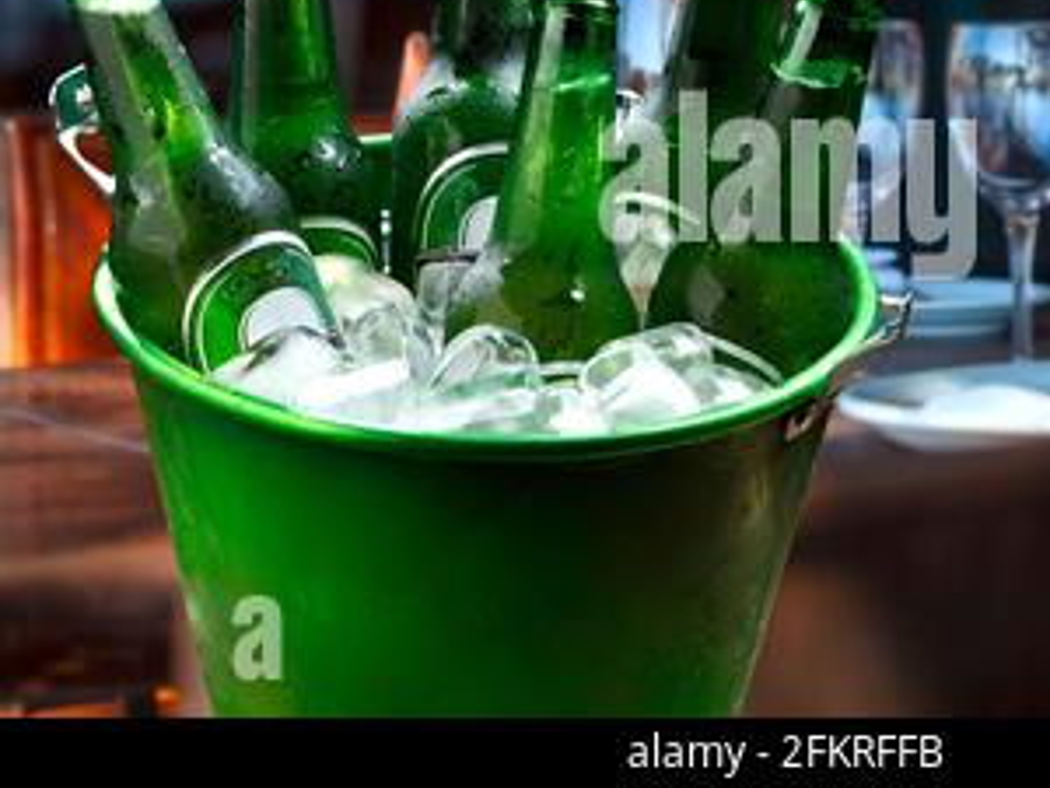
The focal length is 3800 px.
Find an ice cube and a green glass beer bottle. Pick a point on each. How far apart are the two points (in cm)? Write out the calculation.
Ice cube: at (474, 411), depth ~ 112.8 cm
Green glass beer bottle: at (173, 162), depth ~ 128.1 cm
Gap in the image plane ~ 13.7 cm
Depth gap = 128.1 - 112.8 = 15.3 cm
Distance = sqrt(gap in the image plane**2 + depth gap**2) = sqrt(13.7**2 + 15.3**2) = 20.5 cm
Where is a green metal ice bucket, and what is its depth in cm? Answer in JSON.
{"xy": [481, 548], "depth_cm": 111.3}
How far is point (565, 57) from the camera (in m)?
1.227
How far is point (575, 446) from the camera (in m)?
1.103
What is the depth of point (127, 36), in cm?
126.2
